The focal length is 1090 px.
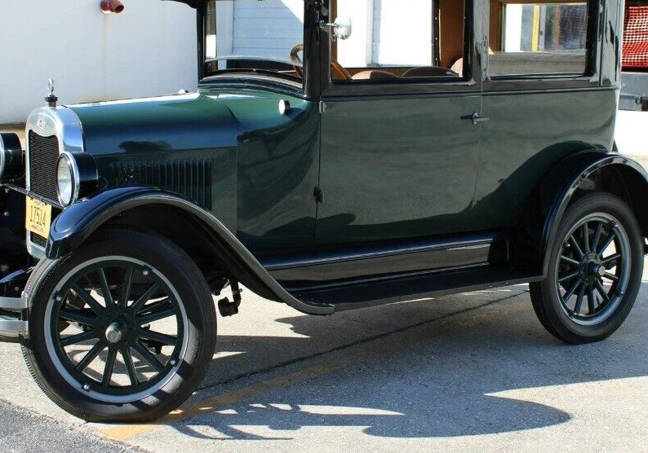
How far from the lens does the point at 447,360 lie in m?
5.29

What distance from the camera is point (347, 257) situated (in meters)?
5.10

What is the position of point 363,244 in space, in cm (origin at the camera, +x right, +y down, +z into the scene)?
(19, 9, 521)

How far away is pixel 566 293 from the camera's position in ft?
18.6

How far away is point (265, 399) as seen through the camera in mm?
4635

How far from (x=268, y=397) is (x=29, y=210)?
131cm

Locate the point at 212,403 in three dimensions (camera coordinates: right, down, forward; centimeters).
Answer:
(-46, 74, 456)

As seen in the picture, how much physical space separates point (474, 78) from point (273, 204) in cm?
122

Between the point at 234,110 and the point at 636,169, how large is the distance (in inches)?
87.0

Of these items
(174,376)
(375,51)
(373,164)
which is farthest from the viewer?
(375,51)

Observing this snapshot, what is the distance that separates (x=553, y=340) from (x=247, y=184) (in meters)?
1.95

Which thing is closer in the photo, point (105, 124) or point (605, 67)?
point (105, 124)

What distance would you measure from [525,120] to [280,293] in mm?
1717

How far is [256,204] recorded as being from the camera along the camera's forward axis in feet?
16.0

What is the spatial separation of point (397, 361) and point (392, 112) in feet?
3.90

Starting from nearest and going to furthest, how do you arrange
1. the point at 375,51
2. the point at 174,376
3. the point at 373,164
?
1. the point at 174,376
2. the point at 373,164
3. the point at 375,51

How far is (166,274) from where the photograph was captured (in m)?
4.31

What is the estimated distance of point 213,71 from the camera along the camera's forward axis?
5.55m

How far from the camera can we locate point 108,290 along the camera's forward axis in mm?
4288

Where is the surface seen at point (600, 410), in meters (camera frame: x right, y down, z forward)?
(1.16, 0.77, 4.62)

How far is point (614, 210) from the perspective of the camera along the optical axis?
567cm

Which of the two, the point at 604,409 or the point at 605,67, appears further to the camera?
the point at 605,67

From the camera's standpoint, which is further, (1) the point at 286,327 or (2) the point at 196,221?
(1) the point at 286,327
